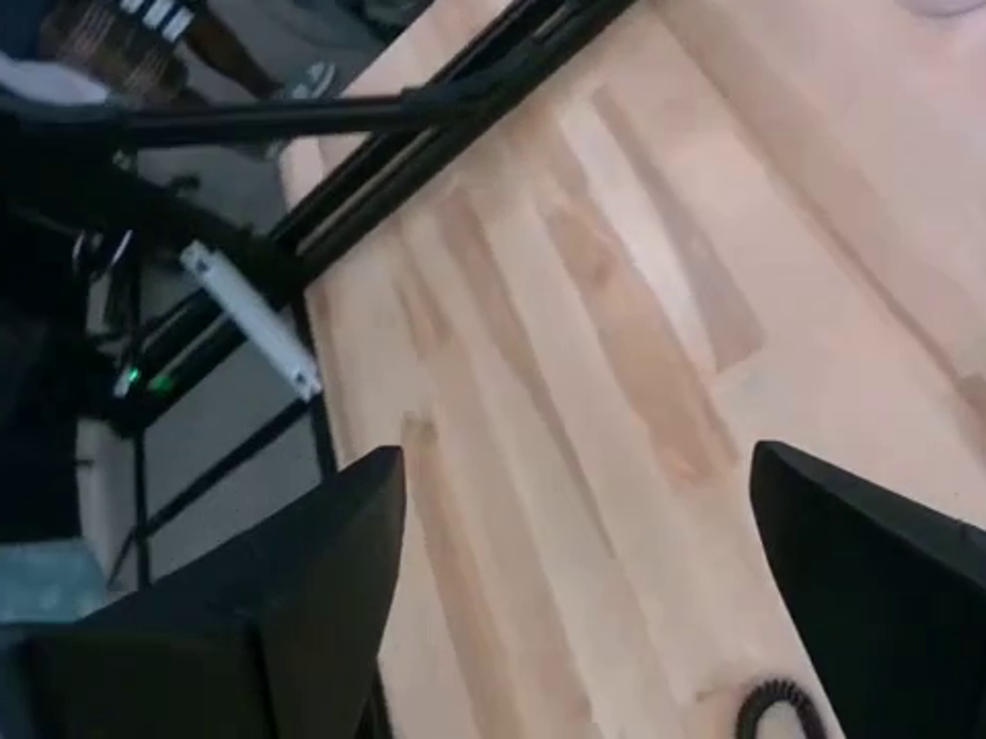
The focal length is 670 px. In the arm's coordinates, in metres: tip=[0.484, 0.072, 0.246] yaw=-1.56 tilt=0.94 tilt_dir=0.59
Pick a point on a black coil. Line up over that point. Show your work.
Black coil: pixel (775, 690)
Spot straight below the gripper: (893, 577)
Gap right in the picture ≈ -0.057 m
Gap up in the picture ≈ -0.048 m
Picture right, in the arm's axes = (cos(yaw), sin(yaw)) = (cos(-1.56), sin(-1.56)) = (0.011, -1.000)
Picture up, in the arm's axes = (-sin(yaw), cos(yaw)) = (1.000, 0.011)
Move = gap right × picture right + gap up × picture up = -0.057 × (0.011, -1.000) + (-0.048) × (1.000, 0.011) = (-0.049, 0.056) m
Goal = tip + move = (0.484, 0.072) + (-0.049, 0.056) = (0.435, 0.128) m
Length of the move = √((-0.049)² + 0.056²) = 0.074 m
Lined up before the move (within 0.02 m)? 0.074 ≥ 0.02, so no
